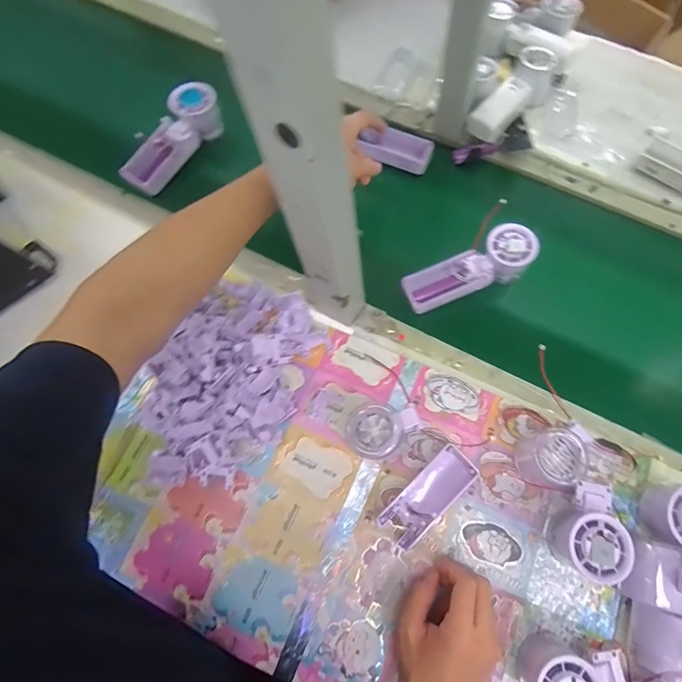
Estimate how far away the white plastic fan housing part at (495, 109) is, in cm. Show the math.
Edges: (524, 80), (474, 138)
Actual size ≈ 11.1 cm
Size in pixels = √((524 - 474)² + (138 - 80)²) = 77 px
Focal length ≈ 380 px
Distance = focal length · actual size / size in pixels = 380 · 11.1 / 77 = 54.8 cm
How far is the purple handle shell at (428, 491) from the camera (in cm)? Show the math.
Edges: (474, 466), (396, 546)
Actual size ≈ 11.7 cm
Size in pixels = √((474 - 396)² + (546 - 466)²) = 112 px
Distance = focal length · actual size / size in pixels = 380 · 11.7 / 112 = 39.7 cm
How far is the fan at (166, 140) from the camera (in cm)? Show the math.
Edges: (211, 86), (142, 193)
Actual size ≈ 18.2 cm
Size in pixels = √((211 - 142)² + (193 - 86)²) = 127 px
Distance = focal length · actual size / size in pixels = 380 · 18.2 / 127 = 54.5 cm
